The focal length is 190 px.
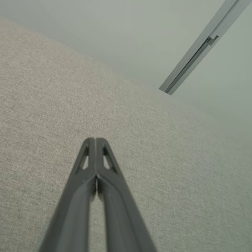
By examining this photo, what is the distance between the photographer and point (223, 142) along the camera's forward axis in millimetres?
407

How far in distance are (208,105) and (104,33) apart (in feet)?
1.666

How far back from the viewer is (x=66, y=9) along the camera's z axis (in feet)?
1.992

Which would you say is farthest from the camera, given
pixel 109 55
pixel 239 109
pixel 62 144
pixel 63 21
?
pixel 239 109

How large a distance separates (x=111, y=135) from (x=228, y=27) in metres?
0.641

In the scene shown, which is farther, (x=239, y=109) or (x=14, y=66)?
(x=239, y=109)

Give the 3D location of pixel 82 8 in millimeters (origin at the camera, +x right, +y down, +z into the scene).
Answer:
(-139, -374, 610)

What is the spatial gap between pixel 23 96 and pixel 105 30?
525 millimetres

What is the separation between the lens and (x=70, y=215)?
59 millimetres

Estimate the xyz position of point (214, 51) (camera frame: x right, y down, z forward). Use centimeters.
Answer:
(30.4, -26.0, 71.8)

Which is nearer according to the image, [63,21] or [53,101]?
[53,101]

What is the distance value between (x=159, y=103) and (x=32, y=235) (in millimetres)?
316

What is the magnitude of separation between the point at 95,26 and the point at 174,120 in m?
0.464

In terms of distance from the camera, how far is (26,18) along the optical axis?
61.5cm

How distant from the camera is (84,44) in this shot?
26.79 inches

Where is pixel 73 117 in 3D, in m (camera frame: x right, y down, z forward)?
(-0.064, -0.010, 0.233)

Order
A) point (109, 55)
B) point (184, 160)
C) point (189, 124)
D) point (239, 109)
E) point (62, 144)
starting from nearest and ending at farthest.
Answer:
point (62, 144), point (184, 160), point (189, 124), point (109, 55), point (239, 109)

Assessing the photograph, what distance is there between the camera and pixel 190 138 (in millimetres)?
342

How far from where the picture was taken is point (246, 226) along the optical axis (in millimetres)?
259

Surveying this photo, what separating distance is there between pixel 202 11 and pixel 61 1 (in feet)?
1.450

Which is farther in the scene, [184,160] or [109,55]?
[109,55]

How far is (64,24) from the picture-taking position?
63.4cm

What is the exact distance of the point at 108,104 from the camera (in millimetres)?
293
